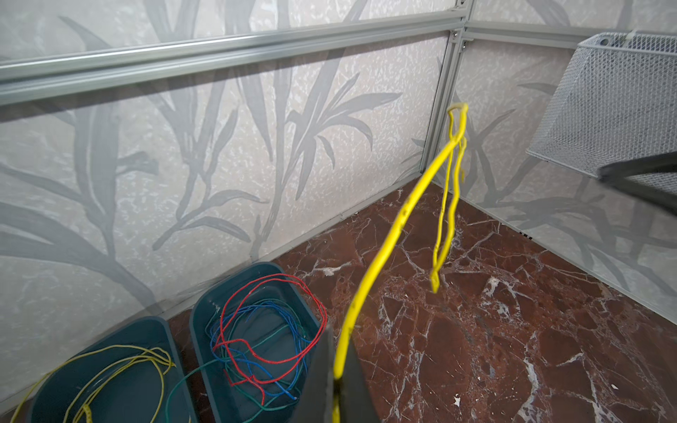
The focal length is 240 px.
- How far off is the spot at (345,121) from the spot at (89,239)? (Unit: millimeters) Roughly is fine.
- 486 millimeters
- how far away is the spot at (89,239) from the camera in this shot
(Unit: millimeters) Roughly is fine.
- 352 millimeters
- checking depth order, the spot at (345,121) or the spot at (160,123) nearer the camera?
- The spot at (160,123)
- Which is nearer in depth, the spot at (96,42) or the spot at (432,324)?
- The spot at (96,42)
- What's the straight distance from the spot at (432,324) over to the spot at (596,343)? (Unit: millimeters) Roughly is fine.
- 271 millimeters
- Please report the distance between the lens and the spot at (311,304). (Unit: millimeters) Roughly is fine.
- 467 millimeters
- Work out how far the spot at (596,343) is from the camera's viewpoint. (Unit: millimeters) Roughly is fine.
- 405 millimeters
